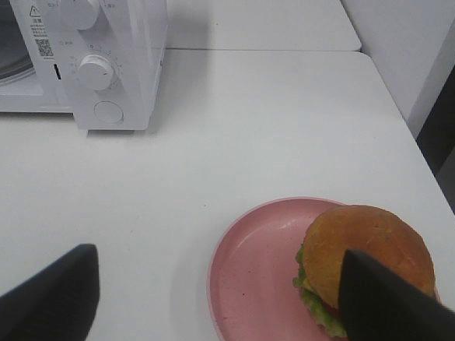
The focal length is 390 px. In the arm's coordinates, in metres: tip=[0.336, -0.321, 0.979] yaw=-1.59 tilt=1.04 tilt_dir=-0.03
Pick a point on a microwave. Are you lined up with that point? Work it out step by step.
Microwave: pixel (107, 54)
Spot straight below the gripper: below the image
Error right in the image ≈ -0.121 m
Error up in the image ≈ 0.327 m
Image right, in the arm's axes = (cos(yaw), sin(yaw)) = (cos(-1.59), sin(-1.59)) = (-0.019, -1.000)
Image up, in the arm's axes = (-sin(yaw), cos(yaw)) = (1.000, -0.019)
Move = error right × image right + error up × image up = -0.121 × (-0.019, -1.000) + 0.327 × (1.000, -0.019) = (0.329, 0.115) m
Target = tip + move = (0.336, -0.321) + (0.329, 0.115) = (0.665, -0.206) m
Length of the move = √(0.329² + 0.115²) = 0.349 m
Lined up (within 0.02 m)? 0.349 ≥ 0.02, so no
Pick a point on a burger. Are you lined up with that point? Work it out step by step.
Burger: pixel (367, 232)
Spot straight below the gripper: below the image
Error right in the image ≈ 0.116 m
Error up in the image ≈ 0.100 m
Image right, in the arm's axes = (cos(yaw), sin(yaw)) = (cos(-1.59), sin(-1.59)) = (-0.019, -1.000)
Image up, in the arm's axes = (-sin(yaw), cos(yaw)) = (1.000, -0.019)
Move = error right × image right + error up × image up = 0.116 × (-0.019, -1.000) + 0.100 × (1.000, -0.019) = (0.098, -0.118) m
Target = tip + move = (0.336, -0.321) + (0.098, -0.118) = (0.434, -0.439) m
Length of the move = √(0.098² + (-0.118)²) = 0.153 m
Lined up (within 0.02 m)? 0.153 ≥ 0.02, so no
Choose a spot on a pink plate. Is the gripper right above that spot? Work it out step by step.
Pink plate: pixel (254, 289)
Spot straight below the gripper: below the image
Error right in the image ≈ 0.039 m
Error up in the image ≈ 0.093 m
Image right, in the arm's axes = (cos(yaw), sin(yaw)) = (cos(-1.59), sin(-1.59)) = (-0.019, -1.000)
Image up, in the arm's axes = (-sin(yaw), cos(yaw)) = (1.000, -0.019)
Move = error right × image right + error up × image up = 0.039 × (-0.019, -1.000) + 0.093 × (1.000, -0.019) = (0.092, -0.041) m
Target = tip + move = (0.336, -0.321) + (0.092, -0.041) = (0.428, -0.362) m
Length of the move = √(0.092² + (-0.041)²) = 0.101 m
Lined up (within 0.02 m)? 0.101 ≥ 0.02, so no
